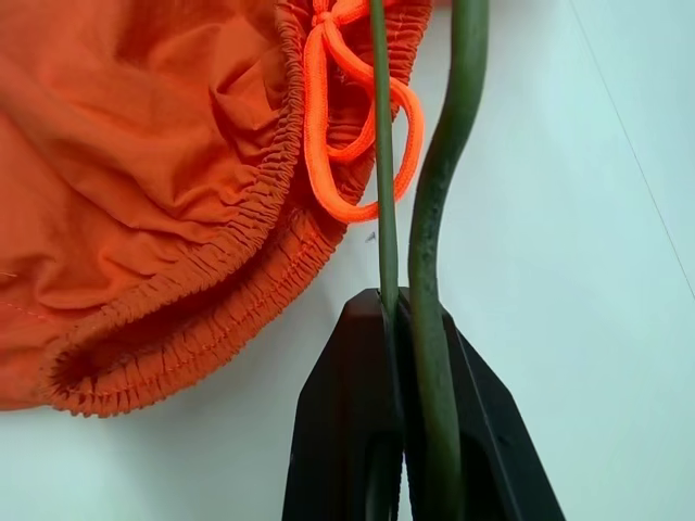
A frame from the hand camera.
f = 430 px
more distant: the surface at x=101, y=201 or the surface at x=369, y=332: the surface at x=101, y=201
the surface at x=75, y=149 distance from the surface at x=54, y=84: 2.1 centimeters
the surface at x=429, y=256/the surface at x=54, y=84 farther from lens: the surface at x=54, y=84
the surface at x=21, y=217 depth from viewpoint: 10.8 centimeters
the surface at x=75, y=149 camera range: 11.5 centimeters
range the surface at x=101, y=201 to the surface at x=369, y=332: 8.8 centimeters
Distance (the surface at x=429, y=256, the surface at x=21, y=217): 10.5 centimeters
